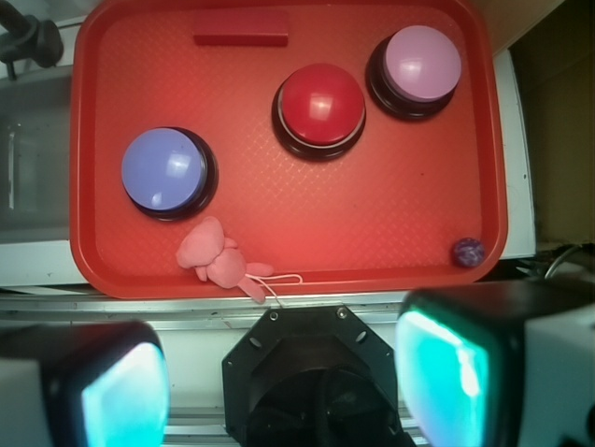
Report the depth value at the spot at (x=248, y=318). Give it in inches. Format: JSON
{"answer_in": 10.9}
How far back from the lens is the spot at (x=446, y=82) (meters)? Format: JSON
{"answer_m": 0.274}
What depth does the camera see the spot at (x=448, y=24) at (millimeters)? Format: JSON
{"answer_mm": 313}
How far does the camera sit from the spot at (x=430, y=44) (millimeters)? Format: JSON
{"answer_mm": 273}
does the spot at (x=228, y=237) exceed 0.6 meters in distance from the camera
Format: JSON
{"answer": false}
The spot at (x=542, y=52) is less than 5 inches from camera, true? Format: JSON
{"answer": false}
